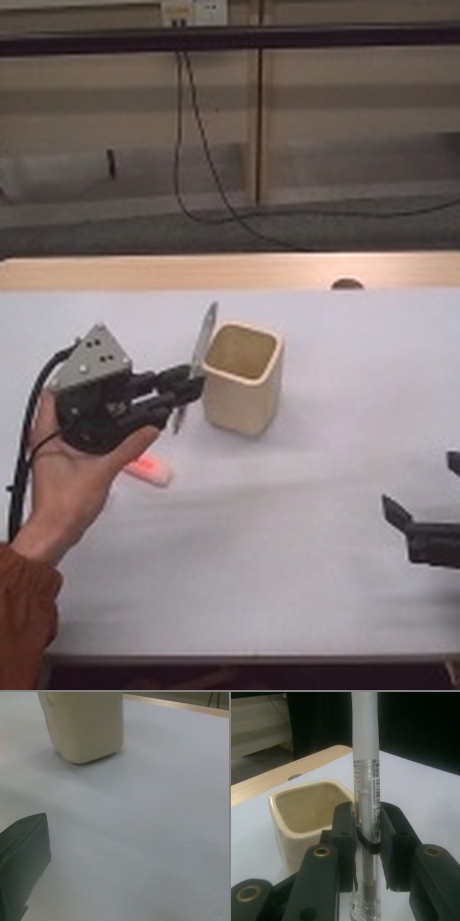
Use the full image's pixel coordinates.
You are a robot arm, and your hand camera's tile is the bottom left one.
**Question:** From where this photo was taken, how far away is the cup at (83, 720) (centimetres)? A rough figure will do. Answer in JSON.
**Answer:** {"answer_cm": 24}

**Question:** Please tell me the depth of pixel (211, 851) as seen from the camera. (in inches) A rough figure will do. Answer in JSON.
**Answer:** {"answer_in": 7}

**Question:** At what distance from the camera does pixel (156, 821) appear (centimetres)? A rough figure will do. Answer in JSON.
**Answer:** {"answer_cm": 20}

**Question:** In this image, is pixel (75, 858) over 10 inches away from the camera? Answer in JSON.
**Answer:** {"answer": false}

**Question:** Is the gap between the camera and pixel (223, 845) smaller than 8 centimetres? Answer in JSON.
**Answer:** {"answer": false}

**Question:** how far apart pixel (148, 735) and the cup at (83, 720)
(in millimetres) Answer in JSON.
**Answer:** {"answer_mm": 124}

